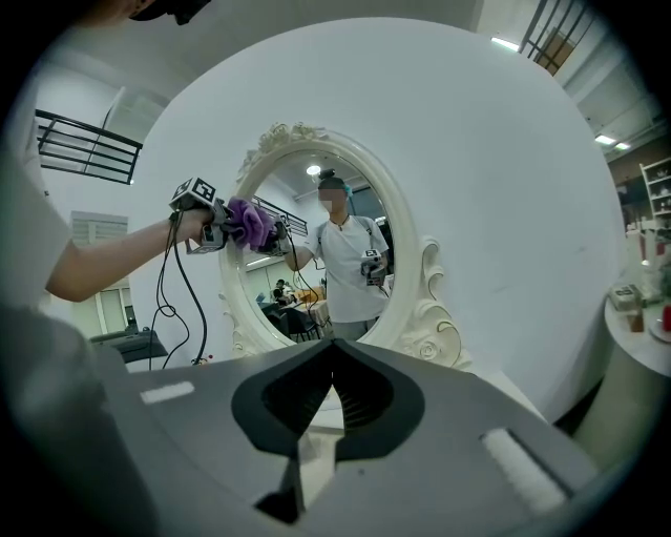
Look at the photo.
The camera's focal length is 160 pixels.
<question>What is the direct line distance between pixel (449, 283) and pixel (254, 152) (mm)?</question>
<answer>619mm</answer>
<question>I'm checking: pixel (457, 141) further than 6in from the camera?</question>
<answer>Yes</answer>
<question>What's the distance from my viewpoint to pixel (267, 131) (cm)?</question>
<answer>35.0cm</answer>
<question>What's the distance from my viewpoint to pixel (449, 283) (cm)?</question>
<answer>30.8cm</answer>
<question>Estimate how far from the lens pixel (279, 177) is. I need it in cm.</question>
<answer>41.8cm</answer>
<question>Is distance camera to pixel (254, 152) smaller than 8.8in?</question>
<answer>No</answer>
